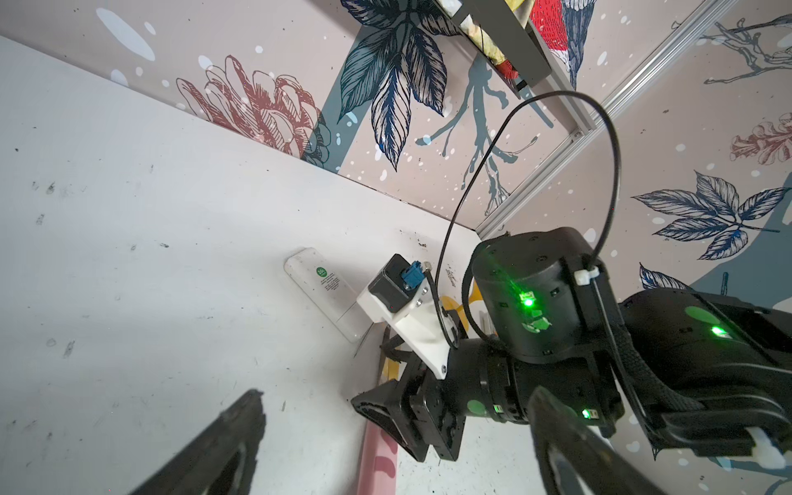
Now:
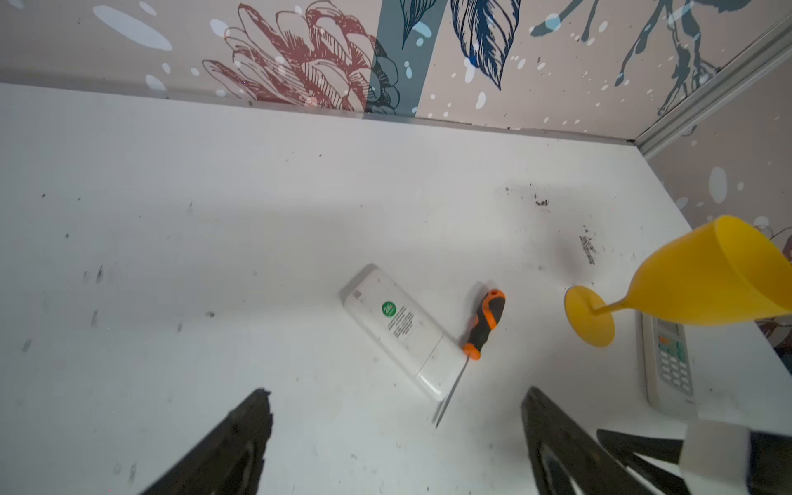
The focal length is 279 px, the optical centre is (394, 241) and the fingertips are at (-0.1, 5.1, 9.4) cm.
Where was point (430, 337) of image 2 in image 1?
[351, 296]
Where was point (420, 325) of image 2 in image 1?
[344, 287]
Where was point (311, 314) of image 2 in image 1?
[255, 267]
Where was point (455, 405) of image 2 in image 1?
[367, 346]
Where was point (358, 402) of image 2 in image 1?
[292, 333]
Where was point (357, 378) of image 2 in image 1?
[291, 317]
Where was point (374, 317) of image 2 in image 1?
[310, 274]
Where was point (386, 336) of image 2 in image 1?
[319, 288]
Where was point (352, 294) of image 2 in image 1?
[293, 257]
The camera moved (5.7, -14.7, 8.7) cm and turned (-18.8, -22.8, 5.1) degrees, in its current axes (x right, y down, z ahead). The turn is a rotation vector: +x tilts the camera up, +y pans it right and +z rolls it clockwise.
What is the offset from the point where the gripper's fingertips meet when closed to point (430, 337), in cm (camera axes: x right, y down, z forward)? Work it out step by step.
Same point in image 1: (351, 296)
Lens distortion: small
With the camera's turn undone = (351, 296) rotated by (18.8, 22.8, -5.1) degrees = (465, 201)
Shift in y = 201 − 337 = -136 px
Pixels from centre = 201 − 241 = -40 px
Depth = (focal length × move down − pixels from centre × move ahead) / shift = (279 × (-14.7) − (-40) × 8.7) / (-136) = (-4101.3 − (-348)) / (-136) = -3753.3 / (-136) = 27.6 cm
Right of the camera ≈ 3.5 cm
Down from the camera ≈ 8.9 cm
Offset = (right, down, depth) − fingertips = (3.5, 8.9, 27.6) − (-0.1, 5.1, 9.4) = (3.6, 3.8, 18.2) cm
Between the fingers? no
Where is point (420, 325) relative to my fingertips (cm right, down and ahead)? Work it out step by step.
Same point in image 1: (344, 287)
Lens distortion: small
With the camera's turn undone = (344, 287) rotated by (18.8, 22.8, -5.1) degrees = (458, 193)
Shift in y = 193 − 325 = -132 px
Pixels from centre = 193 − 241 = -48 px
Depth = (focal length × move down − pixels from centre × move ahead) / shift = (279 × (-14.7) − (-48) × 8.7) / (-132) = (-4101.3 − (-417.6)) / (-132) = -3683.7 / (-132) = 27.9 cm
Right of the camera ≈ 2.6 cm
Down from the camera ≈ 7.9 cm
Offset = (right, down, depth) − fingertips = (2.6, 7.9, 27.9) − (-0.1, 5.1, 9.4) = (2.7, 2.8, 18.5) cm
Between the fingers? no
